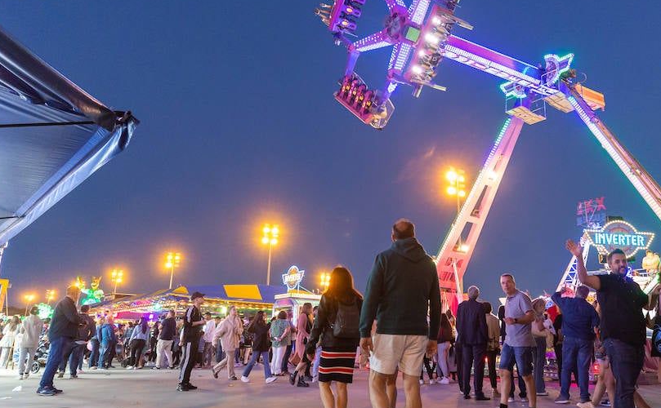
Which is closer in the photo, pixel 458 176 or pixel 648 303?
pixel 648 303

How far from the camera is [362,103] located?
110ft

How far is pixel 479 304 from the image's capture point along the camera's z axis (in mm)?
8925

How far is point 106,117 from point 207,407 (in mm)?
4949

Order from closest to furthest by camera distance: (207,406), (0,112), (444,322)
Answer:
(0,112) → (207,406) → (444,322)

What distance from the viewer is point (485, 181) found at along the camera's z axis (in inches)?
1303

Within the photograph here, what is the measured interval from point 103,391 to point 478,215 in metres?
27.6

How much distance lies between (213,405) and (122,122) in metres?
5.00

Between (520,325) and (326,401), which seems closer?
(326,401)

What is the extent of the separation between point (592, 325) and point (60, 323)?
33.4 feet

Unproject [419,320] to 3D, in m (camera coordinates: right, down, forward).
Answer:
(0.80, 1.01, 4.33)

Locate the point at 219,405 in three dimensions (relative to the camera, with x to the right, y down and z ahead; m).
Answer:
(-1.68, 3.18, 8.27)

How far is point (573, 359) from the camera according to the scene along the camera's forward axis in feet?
28.2

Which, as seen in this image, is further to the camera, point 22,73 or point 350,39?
point 350,39

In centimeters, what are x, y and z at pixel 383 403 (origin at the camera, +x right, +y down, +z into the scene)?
(47, 169, 425)

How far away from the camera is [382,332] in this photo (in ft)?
14.3

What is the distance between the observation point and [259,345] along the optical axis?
13914 mm

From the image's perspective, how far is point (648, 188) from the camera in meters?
27.9

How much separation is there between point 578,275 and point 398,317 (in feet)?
7.46

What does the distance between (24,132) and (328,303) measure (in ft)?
12.3

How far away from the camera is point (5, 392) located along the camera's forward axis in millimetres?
10906

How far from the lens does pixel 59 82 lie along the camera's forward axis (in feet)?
15.1

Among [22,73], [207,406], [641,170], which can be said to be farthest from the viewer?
[641,170]
